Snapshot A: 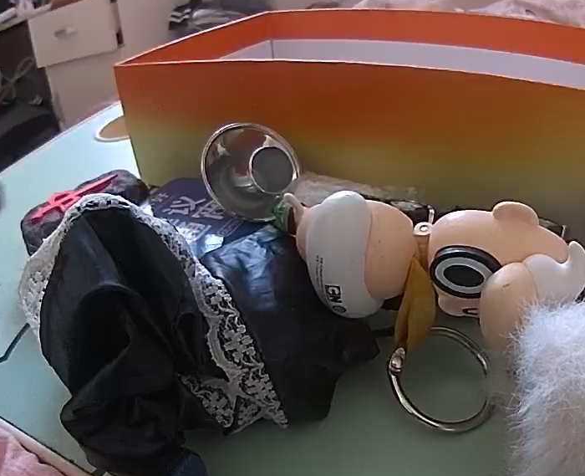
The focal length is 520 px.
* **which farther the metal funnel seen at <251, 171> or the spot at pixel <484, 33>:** the spot at pixel <484, 33>
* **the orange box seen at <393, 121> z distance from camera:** 16 cm
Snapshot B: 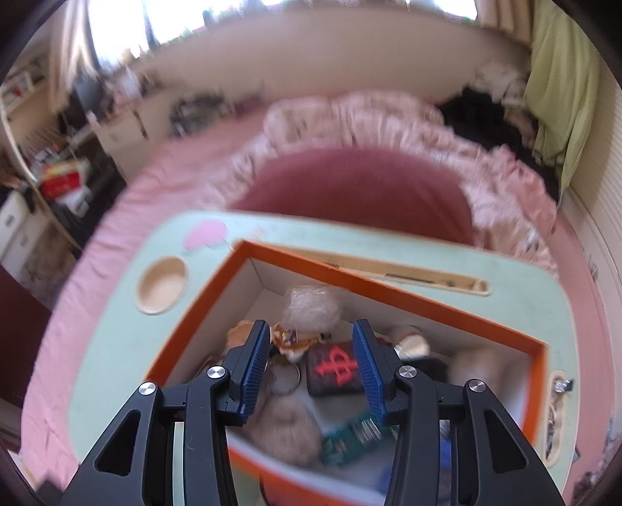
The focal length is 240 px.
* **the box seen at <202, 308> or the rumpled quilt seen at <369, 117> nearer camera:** the box
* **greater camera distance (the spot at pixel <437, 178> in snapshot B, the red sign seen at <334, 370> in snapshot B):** the spot at pixel <437, 178> in snapshot B
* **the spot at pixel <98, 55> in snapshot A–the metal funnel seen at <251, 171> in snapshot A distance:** 138 cm
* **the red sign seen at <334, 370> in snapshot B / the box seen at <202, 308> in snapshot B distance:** 10 cm
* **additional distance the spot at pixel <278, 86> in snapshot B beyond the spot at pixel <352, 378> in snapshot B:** 81 cm
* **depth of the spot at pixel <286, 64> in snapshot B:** 85 cm
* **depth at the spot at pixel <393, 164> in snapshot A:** 17 cm
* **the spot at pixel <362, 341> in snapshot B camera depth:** 10 cm
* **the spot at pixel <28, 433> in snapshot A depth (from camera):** 14 cm
